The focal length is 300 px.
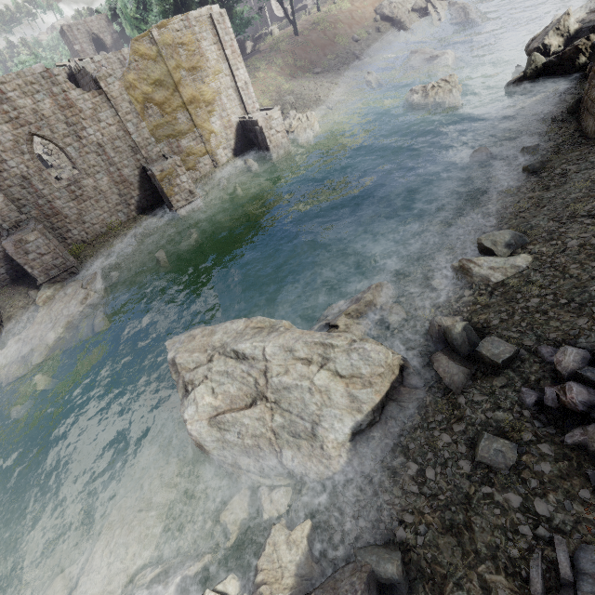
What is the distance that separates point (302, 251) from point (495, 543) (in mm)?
14157

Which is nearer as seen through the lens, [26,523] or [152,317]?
[26,523]

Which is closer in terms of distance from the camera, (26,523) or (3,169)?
(26,523)

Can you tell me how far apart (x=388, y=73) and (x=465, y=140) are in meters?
20.5

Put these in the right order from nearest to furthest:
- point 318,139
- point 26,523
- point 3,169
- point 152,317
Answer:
point 26,523
point 152,317
point 3,169
point 318,139

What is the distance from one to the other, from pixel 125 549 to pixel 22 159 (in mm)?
22431

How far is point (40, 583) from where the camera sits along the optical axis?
923 cm

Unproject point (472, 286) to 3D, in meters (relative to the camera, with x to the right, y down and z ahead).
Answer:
(5.66, -0.35, 9.61)

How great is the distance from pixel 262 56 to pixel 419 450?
4613 cm

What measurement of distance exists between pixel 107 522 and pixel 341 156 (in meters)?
24.4

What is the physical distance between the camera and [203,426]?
876cm

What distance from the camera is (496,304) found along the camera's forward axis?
870 cm

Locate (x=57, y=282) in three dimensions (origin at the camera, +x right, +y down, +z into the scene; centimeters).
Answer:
(-1597, -102, 1977)

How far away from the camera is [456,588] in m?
5.15

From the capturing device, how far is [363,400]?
7625mm

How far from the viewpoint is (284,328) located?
9.03 m

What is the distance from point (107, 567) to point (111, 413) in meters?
5.99

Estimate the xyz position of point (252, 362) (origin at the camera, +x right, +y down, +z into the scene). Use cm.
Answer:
(-130, 186, 859)

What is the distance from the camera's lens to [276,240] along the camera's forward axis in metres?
18.6

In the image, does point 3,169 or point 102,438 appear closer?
point 102,438

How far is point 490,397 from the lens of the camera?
23.1 feet

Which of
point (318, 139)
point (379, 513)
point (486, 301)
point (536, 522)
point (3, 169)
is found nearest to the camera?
point (536, 522)

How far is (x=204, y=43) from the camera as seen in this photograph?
73.1ft
